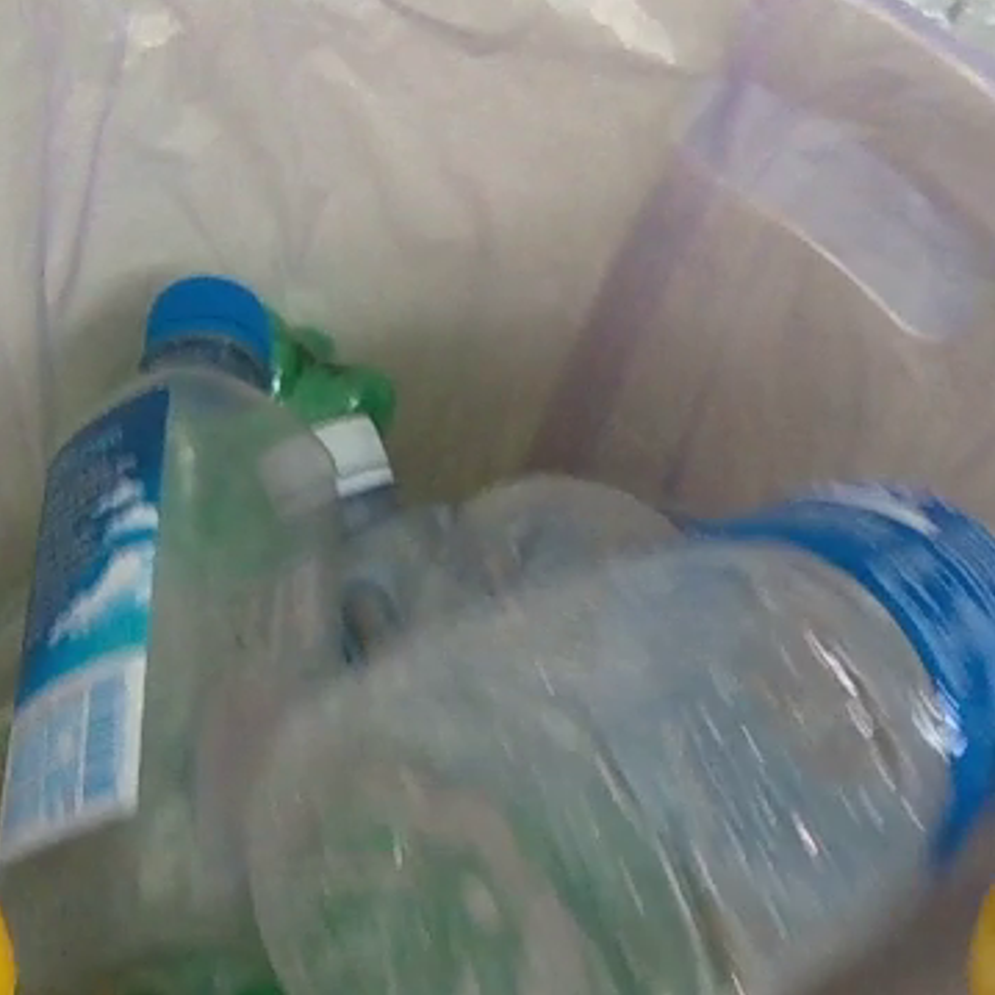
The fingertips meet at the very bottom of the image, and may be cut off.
[INFO] Fingers up or down in cam image for the bin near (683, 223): Up
[INFO] the blue-capped bottle near (184, 616) lateral side relative to the gripper: Left
[INFO] sideways move to the bin: 52 mm to the right
[INFO] approach-axis distance from the jaw tips to the blue-capped bottle near (184, 616): 103 mm
